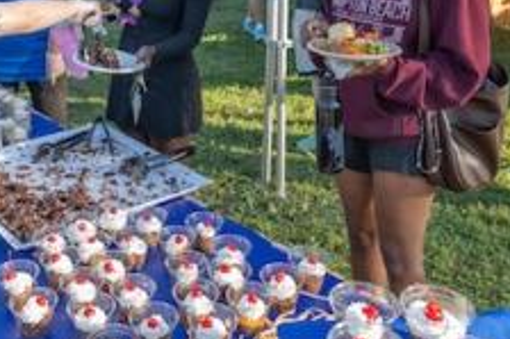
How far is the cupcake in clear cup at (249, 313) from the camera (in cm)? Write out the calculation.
Edges: (251, 283), (251, 336)
Real span ≈ 13.8 cm
Span in the image = 336 - 283 = 53 px
Focal length ≈ 690 px
Distance from the camera = focal length × real span / span in the image = 690 × 13.8 / 53 = 179.7 cm
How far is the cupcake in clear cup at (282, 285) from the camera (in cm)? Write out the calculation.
Edges: (280, 262), (280, 314)
Real span ≈ 14.3 cm
Span in the image = 314 - 262 = 52 px
Distance from the camera = focal length × real span / span in the image = 690 × 14.3 / 52 = 189.8 cm
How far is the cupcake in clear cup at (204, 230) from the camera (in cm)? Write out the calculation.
Edges: (206, 211), (206, 254)
Real span ≈ 14.0 cm
Span in the image = 254 - 211 = 43 px
Distance from the camera = focal length × real span / span in the image = 690 × 14.0 / 43 = 224.7 cm
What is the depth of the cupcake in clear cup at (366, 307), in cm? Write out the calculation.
Edges: (329, 304), (394, 304)
Real span ≈ 13.9 cm
Span in the image = 394 - 329 = 65 px
Distance from the camera = focal length × real span / span in the image = 690 × 13.9 / 65 = 147.6 cm
